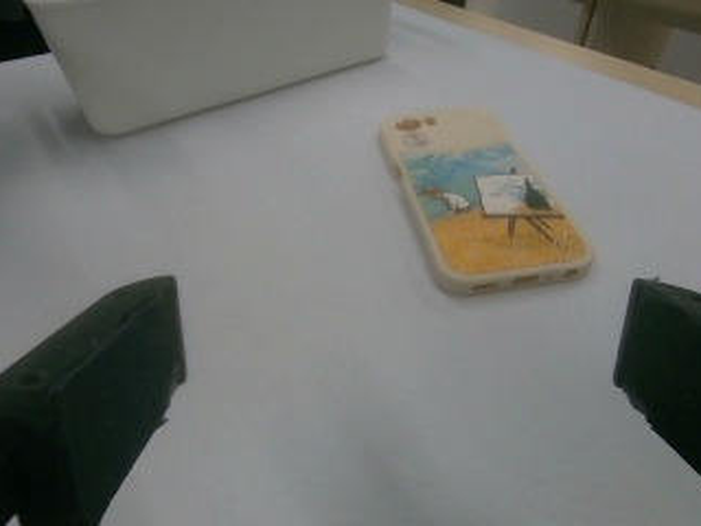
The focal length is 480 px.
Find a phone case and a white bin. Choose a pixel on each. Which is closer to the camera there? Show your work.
Phone case: pixel (487, 202), depth ≈ 25.8 cm
White bin: pixel (207, 51), depth ≈ 34.5 cm
Compare the depths: 25.8 < 34.5
Closer to the camera: phone case
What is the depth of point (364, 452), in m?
0.178
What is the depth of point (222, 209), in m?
0.287
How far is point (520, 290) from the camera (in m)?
0.234
